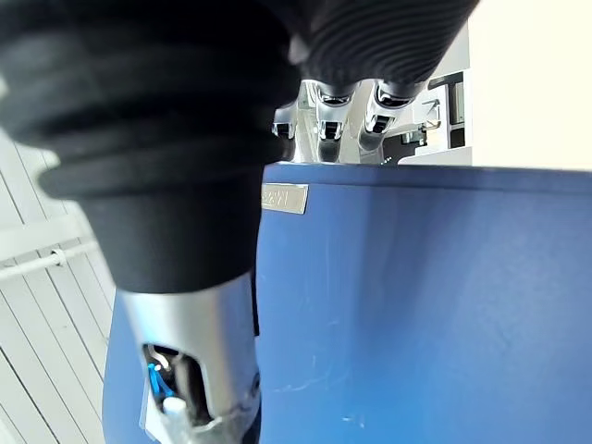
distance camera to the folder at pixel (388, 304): 0.124 metres
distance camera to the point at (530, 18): 0.146 metres
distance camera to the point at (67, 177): 0.051 metres
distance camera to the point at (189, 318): 0.060 metres
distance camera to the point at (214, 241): 0.059 metres
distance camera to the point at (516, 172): 0.109 metres
